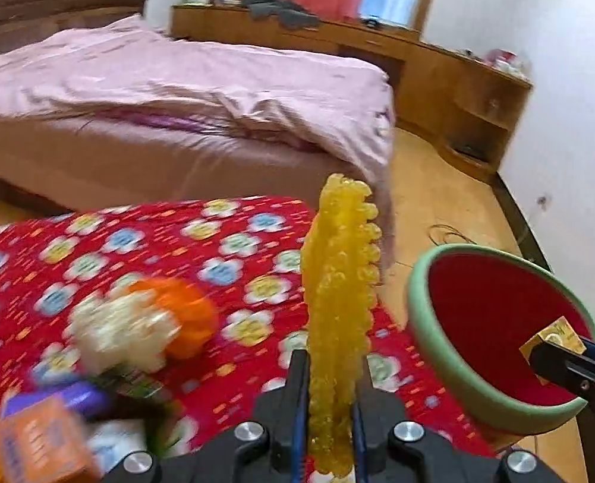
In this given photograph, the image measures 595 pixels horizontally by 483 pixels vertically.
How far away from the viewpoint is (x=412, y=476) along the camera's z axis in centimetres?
6.0

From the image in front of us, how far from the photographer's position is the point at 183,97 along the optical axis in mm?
970

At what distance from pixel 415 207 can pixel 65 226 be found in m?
1.72

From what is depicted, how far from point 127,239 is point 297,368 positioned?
0.32 metres

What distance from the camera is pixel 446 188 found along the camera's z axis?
2.15 meters

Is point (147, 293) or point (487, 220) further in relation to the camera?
point (487, 220)

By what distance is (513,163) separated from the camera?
2.04m

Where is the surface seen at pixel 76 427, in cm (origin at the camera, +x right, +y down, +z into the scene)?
(-11.4, 8.9, 14.1)

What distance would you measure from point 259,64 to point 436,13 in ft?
7.32

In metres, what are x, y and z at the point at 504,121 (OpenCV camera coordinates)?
(1.453, -0.892, 2.213)

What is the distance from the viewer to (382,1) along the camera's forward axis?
2947 millimetres

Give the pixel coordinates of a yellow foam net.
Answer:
(341,326)

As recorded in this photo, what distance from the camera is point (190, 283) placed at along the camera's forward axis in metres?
0.32

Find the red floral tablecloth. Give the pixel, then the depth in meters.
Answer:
(40, 255), 0.314 meters

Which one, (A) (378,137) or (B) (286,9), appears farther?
(B) (286,9)

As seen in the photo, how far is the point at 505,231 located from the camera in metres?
1.81

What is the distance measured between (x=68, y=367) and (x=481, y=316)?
19.12 inches

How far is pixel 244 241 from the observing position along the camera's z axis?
38.6 cm

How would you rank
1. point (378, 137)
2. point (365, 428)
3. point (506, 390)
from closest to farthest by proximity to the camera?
point (365, 428) → point (506, 390) → point (378, 137)
